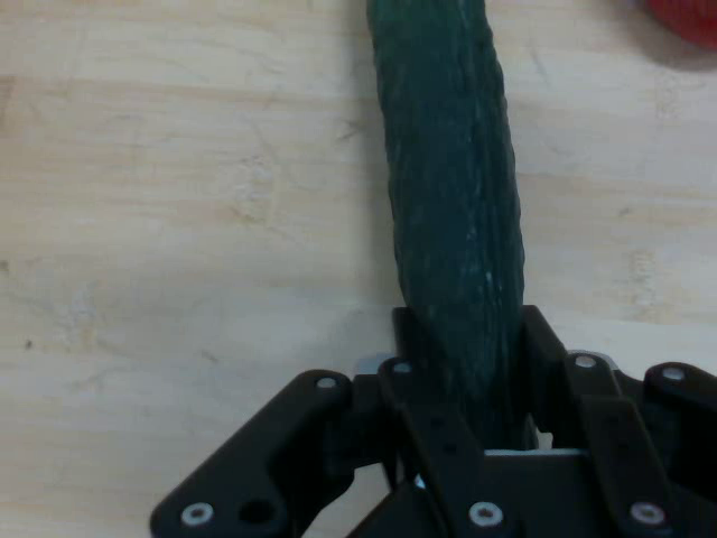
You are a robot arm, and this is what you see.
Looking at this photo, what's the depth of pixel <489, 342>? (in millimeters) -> 172 millimeters, roughly.
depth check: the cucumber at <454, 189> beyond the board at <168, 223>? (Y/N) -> N
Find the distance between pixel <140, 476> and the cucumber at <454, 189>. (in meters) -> roughly 0.130 meters
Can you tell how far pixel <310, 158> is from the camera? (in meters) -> Approximately 0.238 meters.
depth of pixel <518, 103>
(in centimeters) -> Depth: 24.1 centimeters.
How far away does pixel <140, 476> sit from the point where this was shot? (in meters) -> Roughly 0.212 meters.
